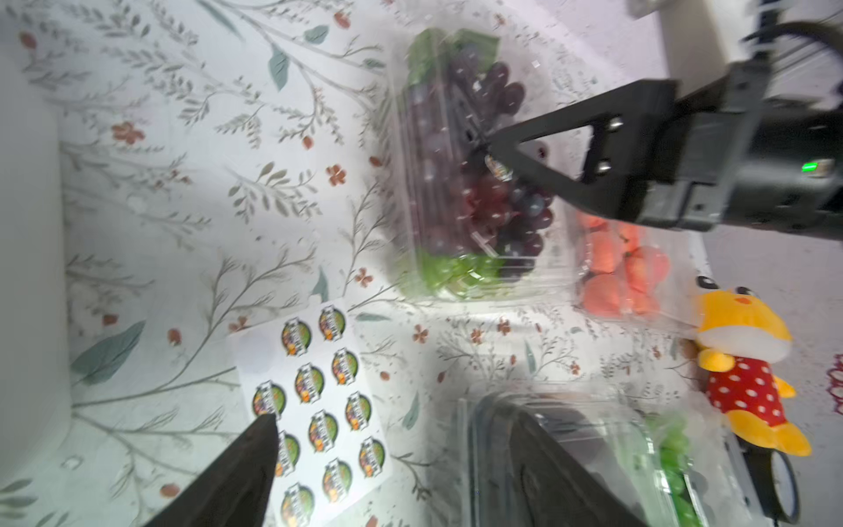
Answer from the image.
Which lies nearer to the arm's fingertips, the sheet at (319, 402) or the sticker at (498, 167)?
Answer:
the sheet
